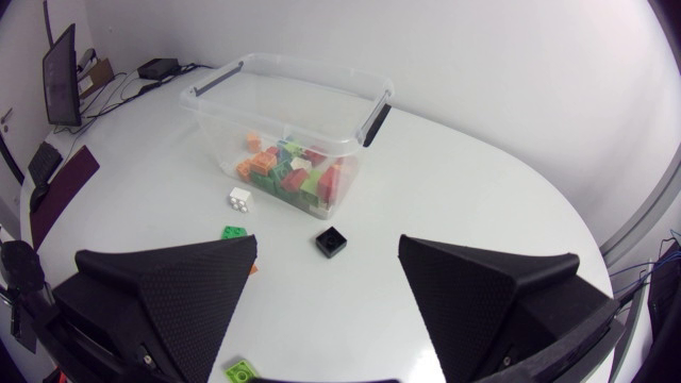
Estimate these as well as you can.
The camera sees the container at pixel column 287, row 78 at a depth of 40.1cm.
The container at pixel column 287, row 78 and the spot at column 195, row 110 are 18.1cm apart.
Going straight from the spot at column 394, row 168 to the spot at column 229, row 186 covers 31.2cm.
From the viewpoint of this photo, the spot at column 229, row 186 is 41.2cm away.
